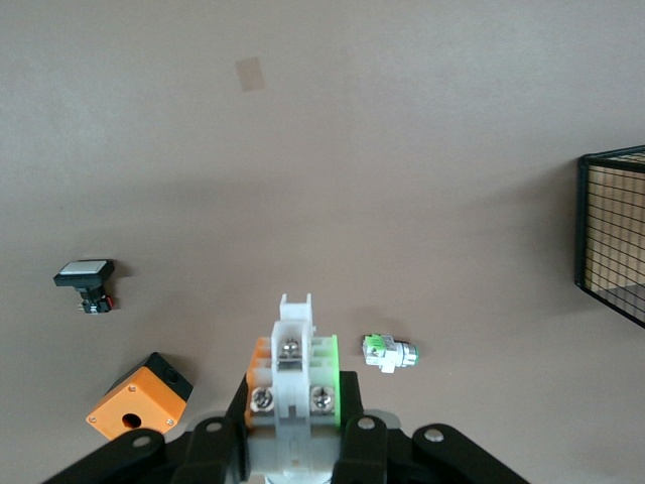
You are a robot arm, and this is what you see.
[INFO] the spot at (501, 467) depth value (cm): 10
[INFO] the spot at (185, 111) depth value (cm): 40
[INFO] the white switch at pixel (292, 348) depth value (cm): 13
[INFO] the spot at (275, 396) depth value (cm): 12
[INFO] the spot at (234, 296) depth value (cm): 46
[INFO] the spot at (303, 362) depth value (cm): 12
